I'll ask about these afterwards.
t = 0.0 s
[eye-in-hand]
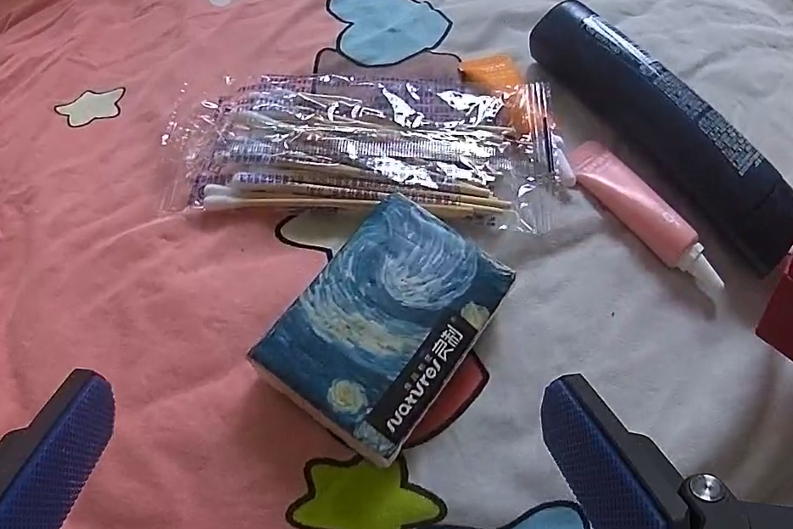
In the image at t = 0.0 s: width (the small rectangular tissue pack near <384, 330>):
44 mm.
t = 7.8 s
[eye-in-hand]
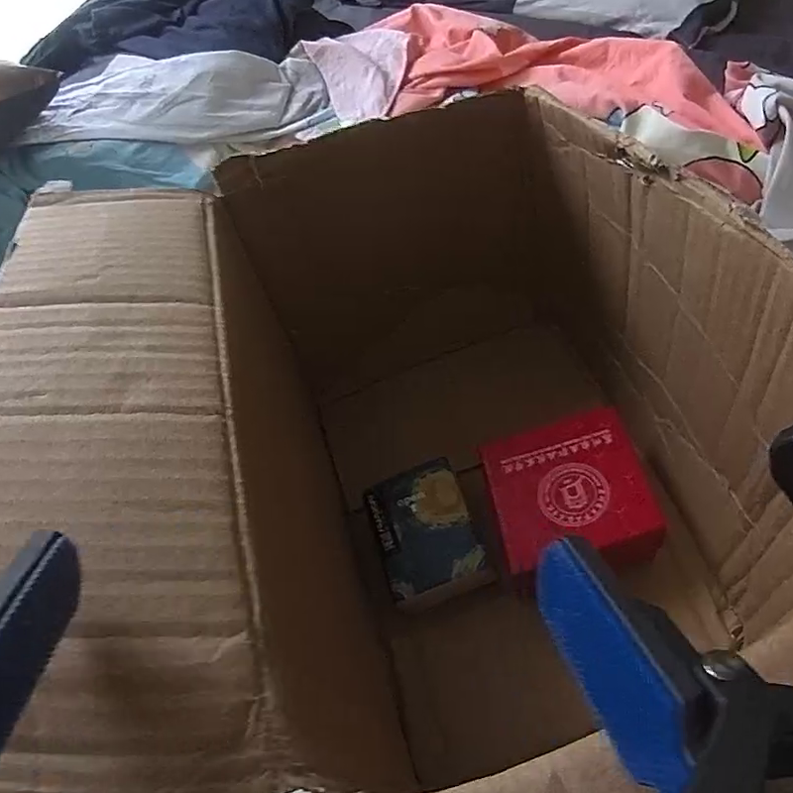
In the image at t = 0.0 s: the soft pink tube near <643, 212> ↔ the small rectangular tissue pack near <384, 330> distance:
102 mm.
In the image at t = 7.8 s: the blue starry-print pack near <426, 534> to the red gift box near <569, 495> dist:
66 mm.
